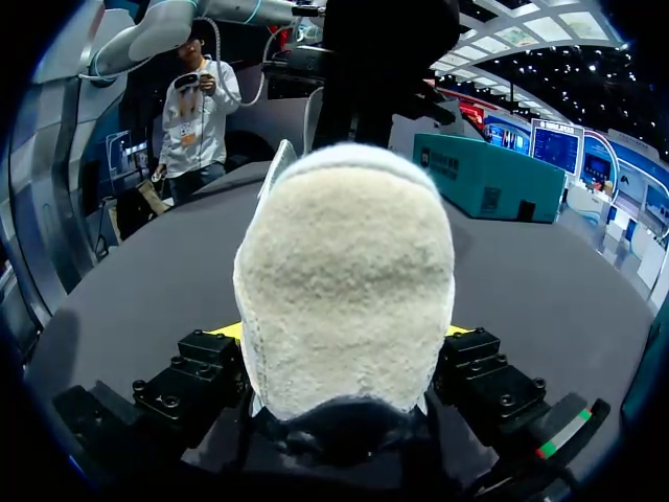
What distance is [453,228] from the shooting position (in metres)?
0.310

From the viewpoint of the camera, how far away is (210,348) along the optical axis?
6.5cm

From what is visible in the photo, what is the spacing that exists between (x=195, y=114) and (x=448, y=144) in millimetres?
1266

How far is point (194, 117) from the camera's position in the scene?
3.004ft

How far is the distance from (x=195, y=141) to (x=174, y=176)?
25.6cm

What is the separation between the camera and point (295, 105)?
2134 mm

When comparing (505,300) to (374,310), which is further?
(505,300)

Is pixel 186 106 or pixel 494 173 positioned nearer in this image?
pixel 494 173

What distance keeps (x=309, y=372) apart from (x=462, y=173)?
43.6 centimetres

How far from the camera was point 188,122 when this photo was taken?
0.916 meters

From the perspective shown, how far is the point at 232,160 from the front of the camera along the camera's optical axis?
230.4cm

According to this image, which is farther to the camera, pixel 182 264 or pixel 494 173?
pixel 494 173

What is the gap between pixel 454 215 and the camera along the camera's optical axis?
1.174 ft

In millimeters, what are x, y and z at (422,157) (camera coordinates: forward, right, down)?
(560, 234, -233)

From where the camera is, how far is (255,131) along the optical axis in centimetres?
221.1

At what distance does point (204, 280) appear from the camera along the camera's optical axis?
0.189 m

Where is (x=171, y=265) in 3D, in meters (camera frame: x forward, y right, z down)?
(0.207, -0.198, 0.029)

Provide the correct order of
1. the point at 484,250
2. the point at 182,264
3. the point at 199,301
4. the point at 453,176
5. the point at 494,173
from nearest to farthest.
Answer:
the point at 199,301 < the point at 182,264 < the point at 484,250 < the point at 494,173 < the point at 453,176

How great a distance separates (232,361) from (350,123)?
0.477 feet

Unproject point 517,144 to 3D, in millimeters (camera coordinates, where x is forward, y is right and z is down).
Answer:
(4216, 4949, -2656)

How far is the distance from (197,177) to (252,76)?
1.908 meters

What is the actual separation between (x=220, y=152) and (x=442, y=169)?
1.167 metres

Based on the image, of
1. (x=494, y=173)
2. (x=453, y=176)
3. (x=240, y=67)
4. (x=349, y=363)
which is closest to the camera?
(x=349, y=363)
